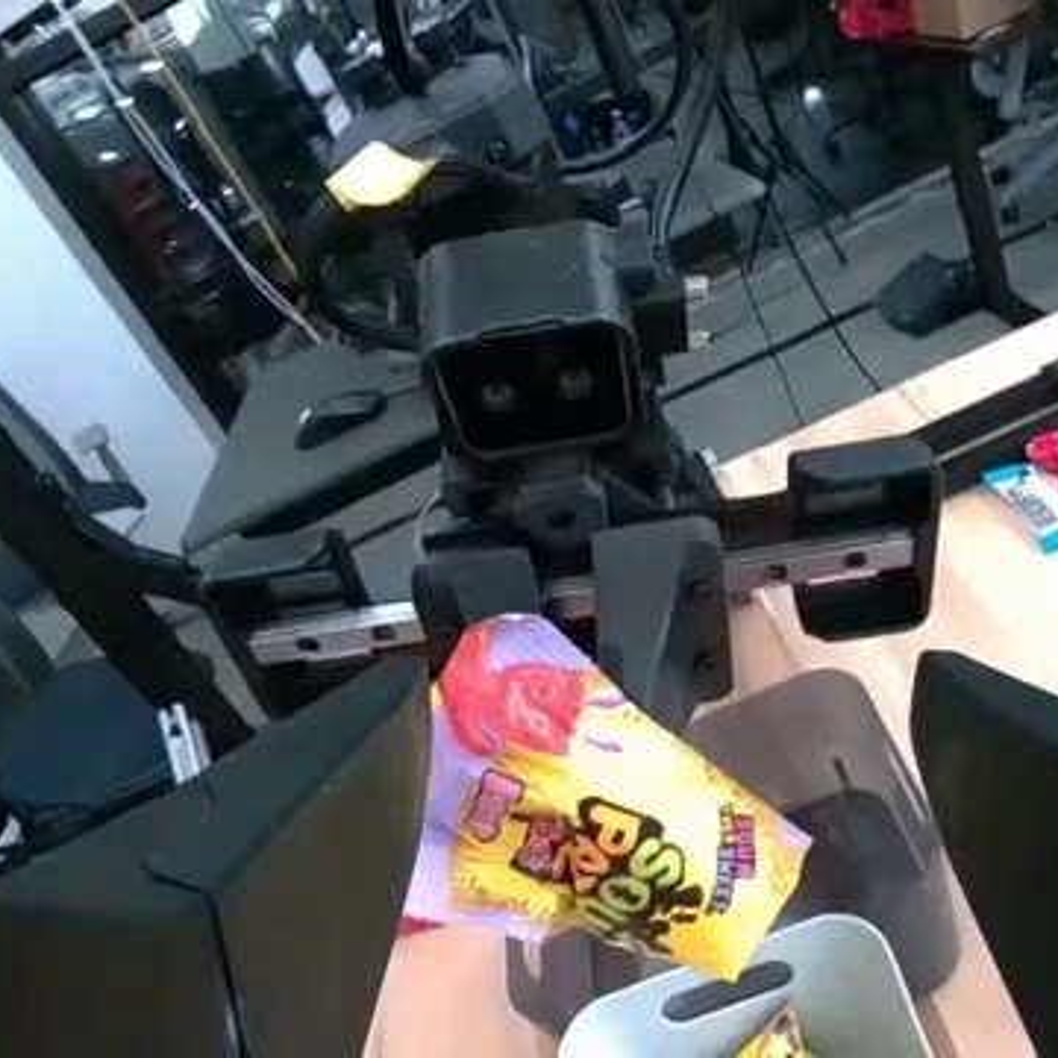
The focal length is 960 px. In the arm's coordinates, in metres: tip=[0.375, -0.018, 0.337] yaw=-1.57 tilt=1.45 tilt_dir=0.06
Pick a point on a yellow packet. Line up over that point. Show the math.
Yellow packet: pixel (598, 836)
Spot straight below the gripper: below the picture
Gap right in the picture ≈ -0.031 m
Gap up in the picture ≈ 0.030 m
Picture right, in the arm's axes = (cos(yaw), sin(yaw)) = (cos(-1.57), sin(-1.57)) = (0.001, -1.000)
Picture up, in the arm's axes = (-sin(yaw), cos(yaw)) = (1.000, 0.001)
Move = gap right × picture right + gap up × picture up = -0.031 × (0.001, -1.000) + 0.030 × (1.000, 0.001) = (0.030, 0.031) m
Goal = tip + move = (0.375, -0.018) + (0.030, 0.031) = (0.405, 0.013) m
Distance to move = √(0.030² + 0.031²) = 0.043 m
Lined up before the move (within 0.02 m)? 0.043 ≥ 0.02, so no
